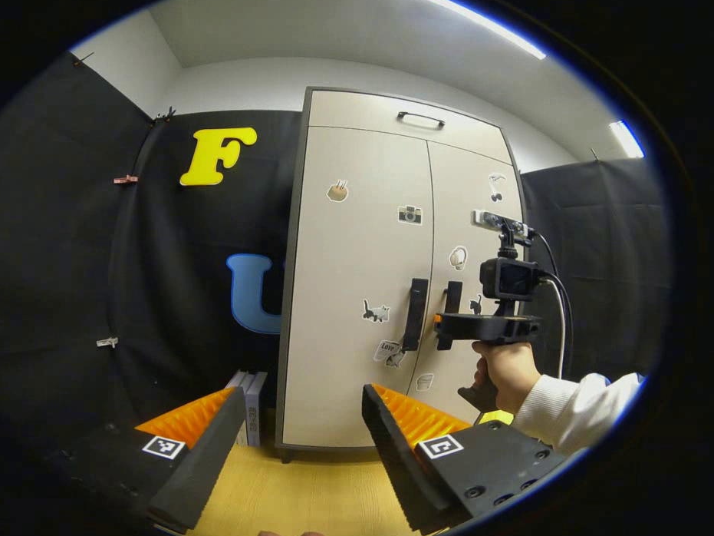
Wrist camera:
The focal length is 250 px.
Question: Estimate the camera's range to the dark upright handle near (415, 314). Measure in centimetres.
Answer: About 41.9 cm

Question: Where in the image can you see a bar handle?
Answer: (420, 117)

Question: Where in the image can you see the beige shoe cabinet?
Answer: (366, 378)

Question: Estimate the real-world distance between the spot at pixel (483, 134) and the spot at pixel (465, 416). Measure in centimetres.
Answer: About 80.6 cm

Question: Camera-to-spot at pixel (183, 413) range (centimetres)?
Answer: About 8.4 cm

